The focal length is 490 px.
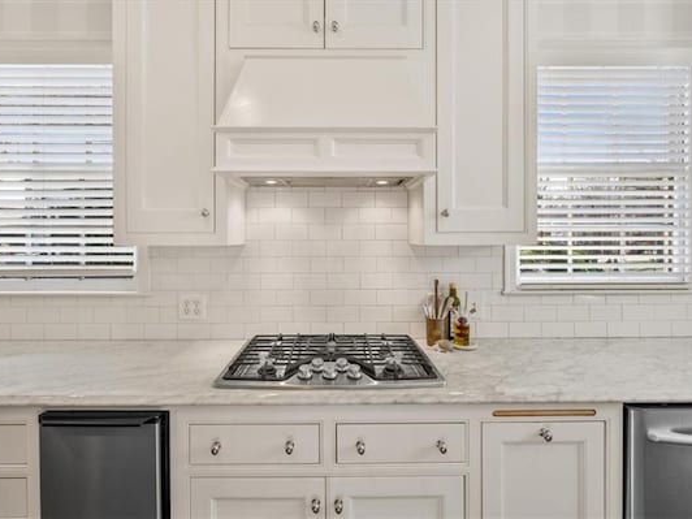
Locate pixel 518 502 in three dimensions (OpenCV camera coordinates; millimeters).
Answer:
(542, 766, 1562)

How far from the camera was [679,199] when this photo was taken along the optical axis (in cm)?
229

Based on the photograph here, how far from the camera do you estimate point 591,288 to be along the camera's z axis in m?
2.28

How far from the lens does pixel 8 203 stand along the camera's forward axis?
218cm

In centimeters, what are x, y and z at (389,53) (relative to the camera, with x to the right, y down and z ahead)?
(16, -77, 184)

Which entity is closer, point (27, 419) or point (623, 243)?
point (27, 419)

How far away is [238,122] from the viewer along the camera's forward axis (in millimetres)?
1645

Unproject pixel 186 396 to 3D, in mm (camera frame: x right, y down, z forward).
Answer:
(-486, 416, 1488)

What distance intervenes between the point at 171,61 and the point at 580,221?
187 centimetres

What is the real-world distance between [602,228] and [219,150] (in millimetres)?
1733

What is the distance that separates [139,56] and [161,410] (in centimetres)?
128

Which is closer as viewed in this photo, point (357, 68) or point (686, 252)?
point (357, 68)

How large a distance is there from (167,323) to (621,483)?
185 centimetres

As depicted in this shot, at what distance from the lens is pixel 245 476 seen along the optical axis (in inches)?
59.8

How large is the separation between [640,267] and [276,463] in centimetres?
185

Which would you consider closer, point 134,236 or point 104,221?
point 134,236

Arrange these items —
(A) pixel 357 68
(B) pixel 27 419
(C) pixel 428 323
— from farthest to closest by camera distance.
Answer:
(C) pixel 428 323 → (A) pixel 357 68 → (B) pixel 27 419

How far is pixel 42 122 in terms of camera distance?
2181 mm

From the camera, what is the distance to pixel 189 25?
72.0 inches

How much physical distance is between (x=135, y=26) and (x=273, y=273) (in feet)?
3.67

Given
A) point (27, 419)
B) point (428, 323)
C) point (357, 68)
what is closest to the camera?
point (27, 419)

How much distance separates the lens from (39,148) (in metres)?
2.19

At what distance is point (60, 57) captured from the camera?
214cm
